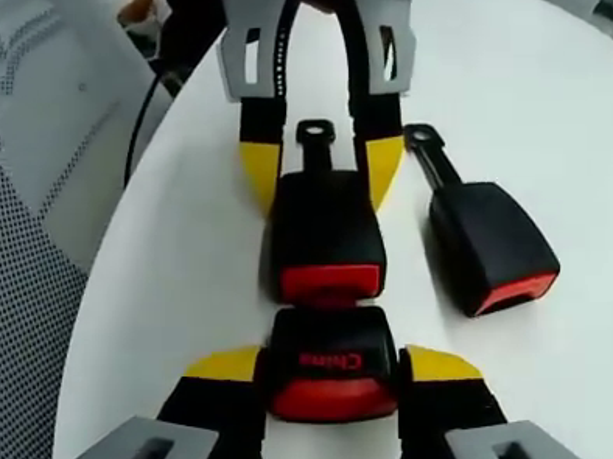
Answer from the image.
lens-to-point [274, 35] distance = 13.2 centimeters
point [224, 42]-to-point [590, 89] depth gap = 18.9 centimeters
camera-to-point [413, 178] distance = 21.2 centimeters
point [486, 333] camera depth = 14.2 centimeters
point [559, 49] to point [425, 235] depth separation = 24.7 centimeters
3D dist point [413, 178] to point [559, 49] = 56.0 centimeters
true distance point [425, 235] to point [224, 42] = 14.9 centimeters
